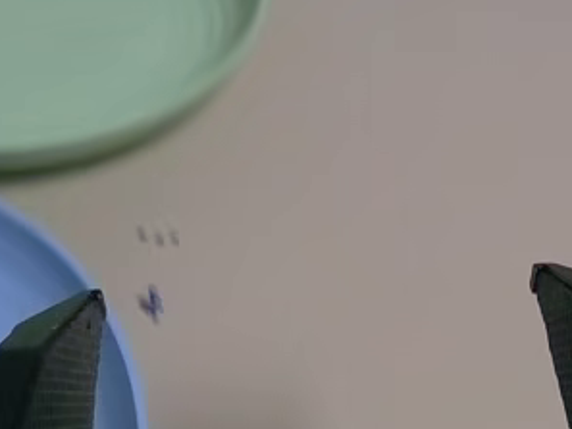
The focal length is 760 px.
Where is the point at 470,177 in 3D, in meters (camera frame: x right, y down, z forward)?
(0.070, -0.014, 0.291)

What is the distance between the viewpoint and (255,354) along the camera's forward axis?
237mm

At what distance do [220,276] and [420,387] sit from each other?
0.244 ft

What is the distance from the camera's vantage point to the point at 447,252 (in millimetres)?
272

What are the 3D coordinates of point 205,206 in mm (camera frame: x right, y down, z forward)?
(-28, -2, 266)

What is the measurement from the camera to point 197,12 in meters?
0.314

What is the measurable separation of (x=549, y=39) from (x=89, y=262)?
22.4 centimetres

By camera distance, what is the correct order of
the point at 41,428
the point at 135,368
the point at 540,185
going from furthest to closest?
the point at 540,185 → the point at 135,368 → the point at 41,428

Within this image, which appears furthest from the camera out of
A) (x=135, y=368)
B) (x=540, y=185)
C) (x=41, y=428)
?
(x=540, y=185)

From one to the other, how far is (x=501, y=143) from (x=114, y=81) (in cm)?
15.2

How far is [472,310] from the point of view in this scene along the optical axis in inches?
10.21

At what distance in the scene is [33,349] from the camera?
10.0cm

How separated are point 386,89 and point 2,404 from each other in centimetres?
24.4

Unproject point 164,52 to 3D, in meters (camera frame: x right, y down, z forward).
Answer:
(-0.047, -0.063, 0.299)

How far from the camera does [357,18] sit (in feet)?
1.095

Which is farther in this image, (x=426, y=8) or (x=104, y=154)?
(x=426, y=8)

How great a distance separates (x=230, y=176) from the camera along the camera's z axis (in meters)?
0.275

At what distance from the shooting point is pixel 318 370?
9.33 inches

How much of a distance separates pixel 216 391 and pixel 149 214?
69 millimetres

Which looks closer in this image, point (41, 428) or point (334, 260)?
point (41, 428)

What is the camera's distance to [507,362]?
24.9cm

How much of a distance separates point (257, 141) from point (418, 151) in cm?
6.3
